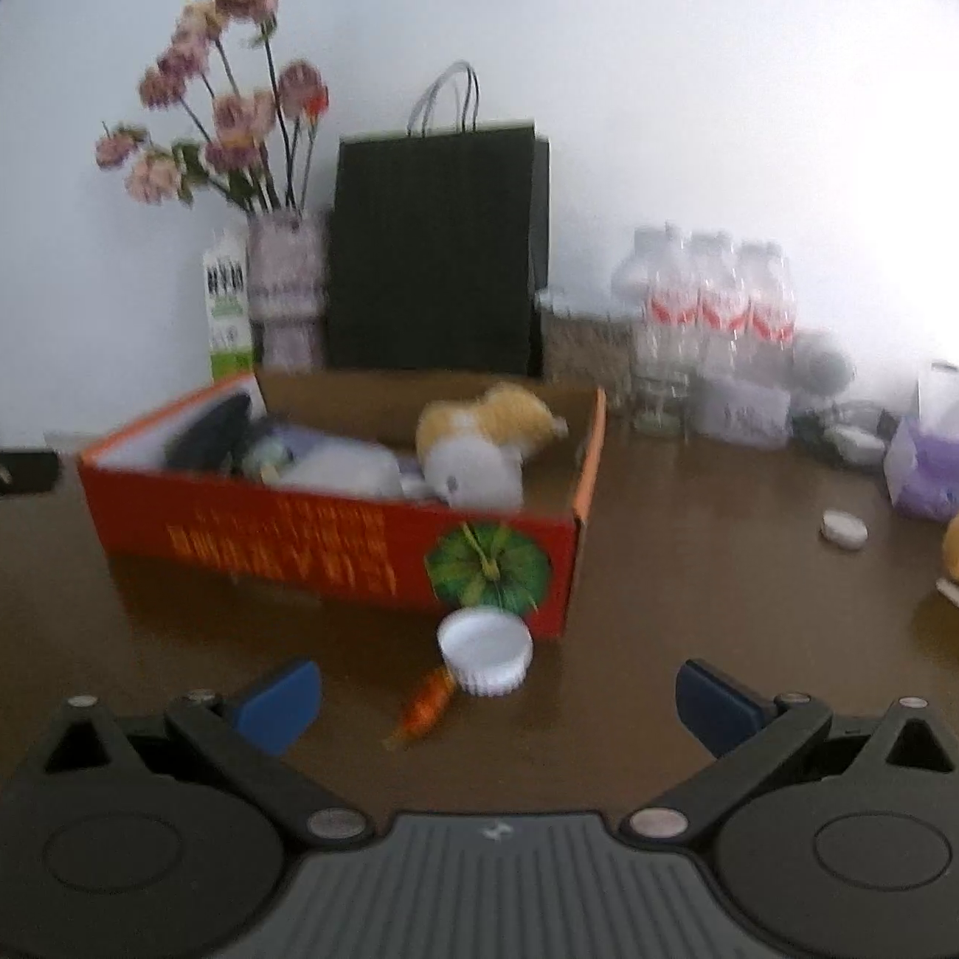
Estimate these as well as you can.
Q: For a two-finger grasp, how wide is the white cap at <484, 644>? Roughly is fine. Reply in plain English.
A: 4 cm or so.
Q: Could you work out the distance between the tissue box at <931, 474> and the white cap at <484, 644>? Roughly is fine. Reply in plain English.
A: Looks like 46 cm.
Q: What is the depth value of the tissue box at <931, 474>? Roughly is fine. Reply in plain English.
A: Roughly 40 cm.
